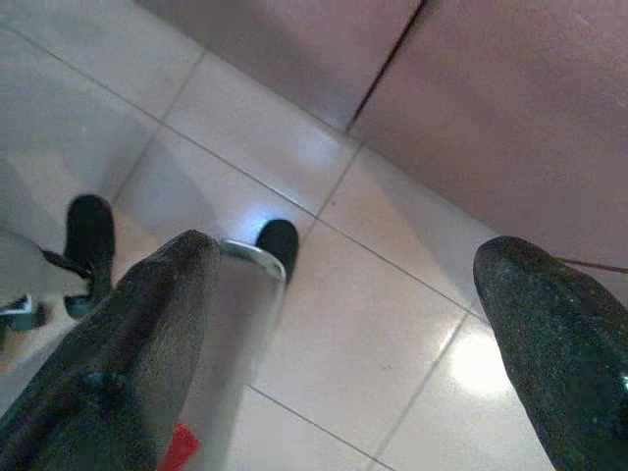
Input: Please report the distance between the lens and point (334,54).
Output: 331 mm
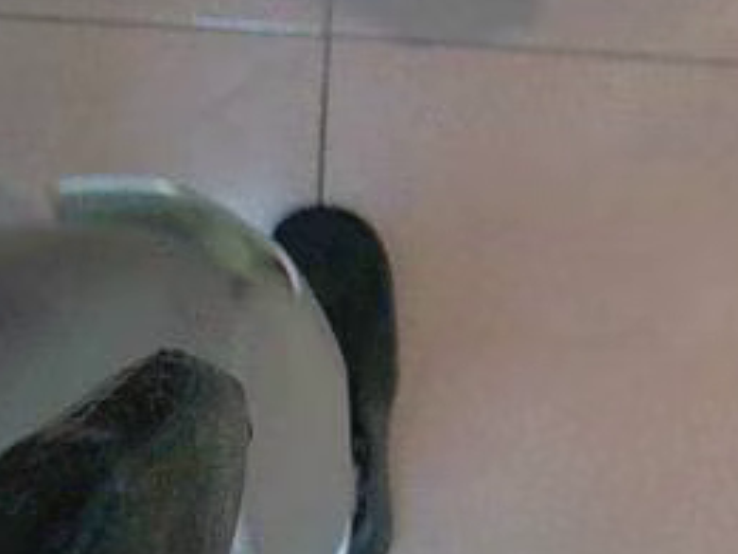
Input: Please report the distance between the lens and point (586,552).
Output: 619 mm
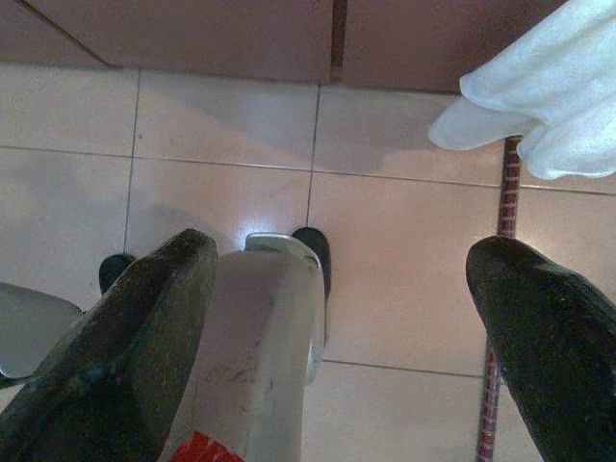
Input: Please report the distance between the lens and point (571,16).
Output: 217 mm
